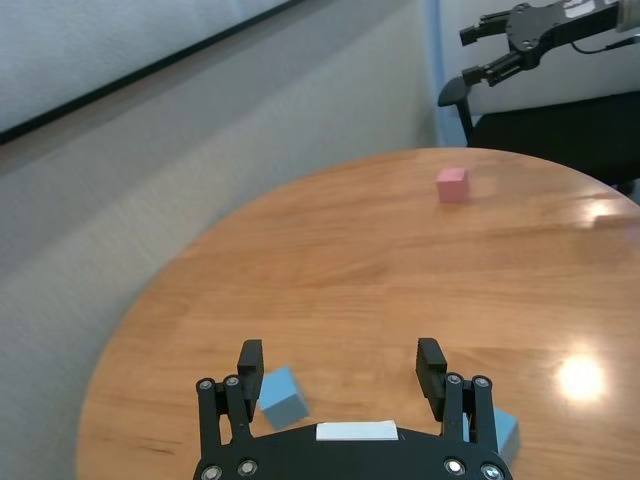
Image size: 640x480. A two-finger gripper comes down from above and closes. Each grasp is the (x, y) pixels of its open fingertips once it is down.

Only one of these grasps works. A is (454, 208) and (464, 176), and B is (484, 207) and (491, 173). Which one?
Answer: A

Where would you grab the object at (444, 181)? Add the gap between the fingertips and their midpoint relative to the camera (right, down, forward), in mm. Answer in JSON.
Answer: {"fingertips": [[433, 192], [476, 190]], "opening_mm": 51, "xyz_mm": [169, -64, 476]}

